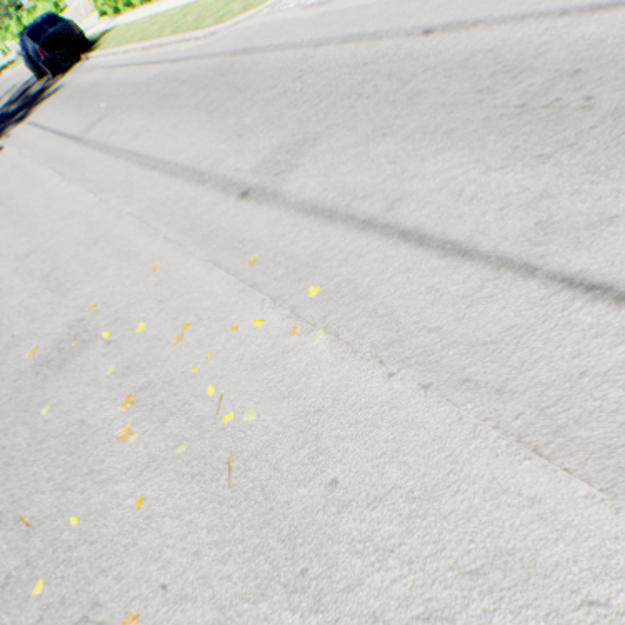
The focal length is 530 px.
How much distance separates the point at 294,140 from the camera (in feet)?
19.6

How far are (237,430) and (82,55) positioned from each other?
22994 millimetres

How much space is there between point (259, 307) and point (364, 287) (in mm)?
867

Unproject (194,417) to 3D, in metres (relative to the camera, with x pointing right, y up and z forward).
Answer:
(-0.76, -0.69, 3.42)

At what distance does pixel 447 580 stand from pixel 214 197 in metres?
4.87

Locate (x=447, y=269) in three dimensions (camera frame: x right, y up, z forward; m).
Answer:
(0.82, 0.24, 3.26)

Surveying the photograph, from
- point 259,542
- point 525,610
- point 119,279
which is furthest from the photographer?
point 119,279

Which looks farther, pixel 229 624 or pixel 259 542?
pixel 259 542

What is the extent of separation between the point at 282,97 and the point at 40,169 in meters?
6.88

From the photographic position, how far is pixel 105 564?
2.85 meters

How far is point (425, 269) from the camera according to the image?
3.36 m

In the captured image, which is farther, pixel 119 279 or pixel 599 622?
pixel 119 279

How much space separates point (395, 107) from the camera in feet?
17.3

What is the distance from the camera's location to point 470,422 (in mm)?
2392

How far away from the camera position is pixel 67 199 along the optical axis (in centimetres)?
895

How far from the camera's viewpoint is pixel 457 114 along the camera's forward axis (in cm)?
458

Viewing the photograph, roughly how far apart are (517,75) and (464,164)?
1.11m

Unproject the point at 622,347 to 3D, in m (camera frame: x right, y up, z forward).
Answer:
(1.37, -0.16, 2.30)

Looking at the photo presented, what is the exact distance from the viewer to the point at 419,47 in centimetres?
605

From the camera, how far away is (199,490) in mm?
2914

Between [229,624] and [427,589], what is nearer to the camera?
[427,589]

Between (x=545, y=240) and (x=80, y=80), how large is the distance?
1872cm

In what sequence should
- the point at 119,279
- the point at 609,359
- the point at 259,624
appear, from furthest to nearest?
the point at 119,279 > the point at 609,359 > the point at 259,624
